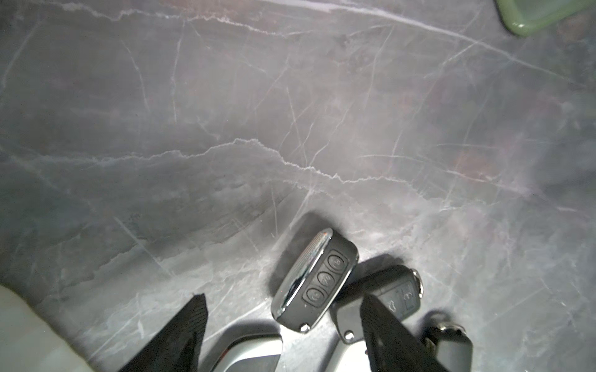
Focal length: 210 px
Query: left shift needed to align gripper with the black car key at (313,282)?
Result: nope
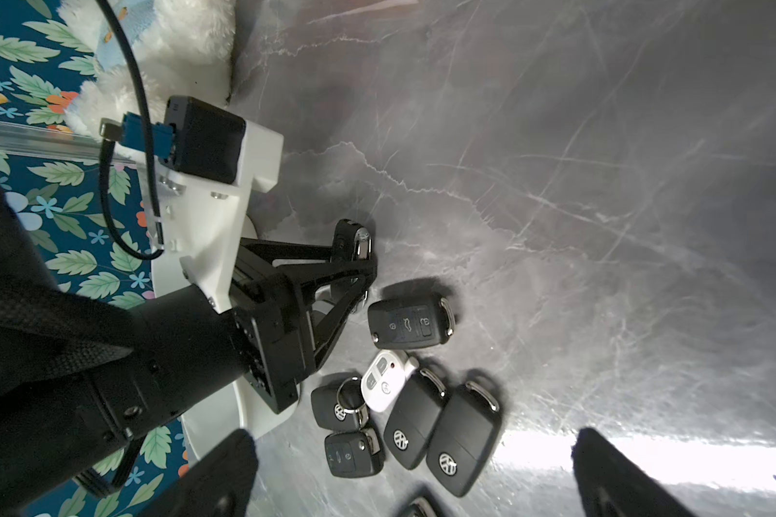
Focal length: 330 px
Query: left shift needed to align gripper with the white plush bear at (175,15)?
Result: yep
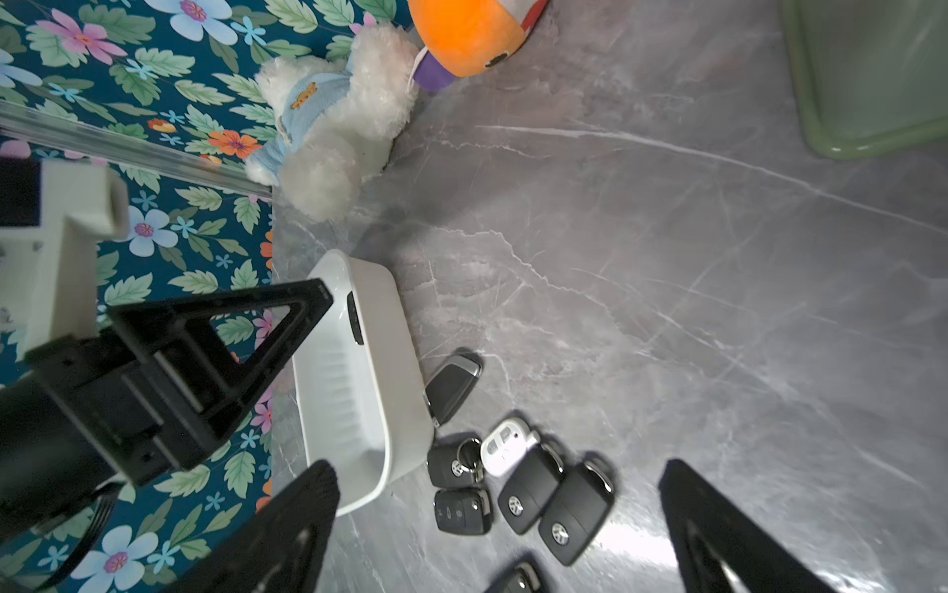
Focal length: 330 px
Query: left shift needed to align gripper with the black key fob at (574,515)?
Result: nope
